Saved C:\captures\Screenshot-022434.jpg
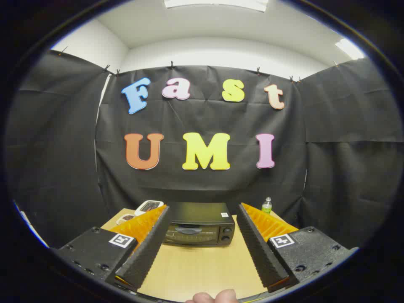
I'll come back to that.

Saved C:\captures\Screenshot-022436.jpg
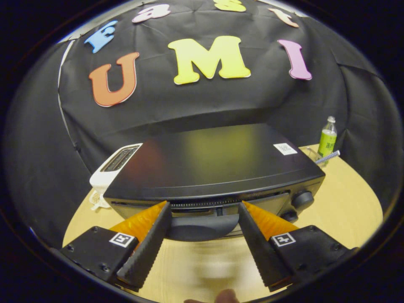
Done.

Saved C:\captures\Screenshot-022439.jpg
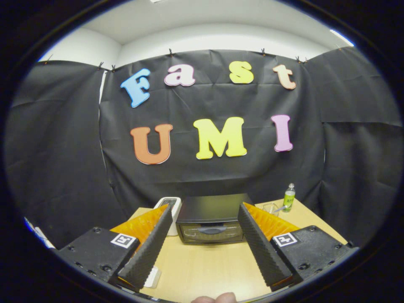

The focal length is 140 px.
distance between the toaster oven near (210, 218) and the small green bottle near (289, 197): 18.0 in
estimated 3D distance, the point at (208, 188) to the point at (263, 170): 16.0 in
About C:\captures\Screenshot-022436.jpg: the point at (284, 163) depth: 6.5 in
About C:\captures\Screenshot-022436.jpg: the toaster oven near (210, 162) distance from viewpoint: 7.7 in
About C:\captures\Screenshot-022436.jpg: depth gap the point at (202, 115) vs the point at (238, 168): 16.2 in
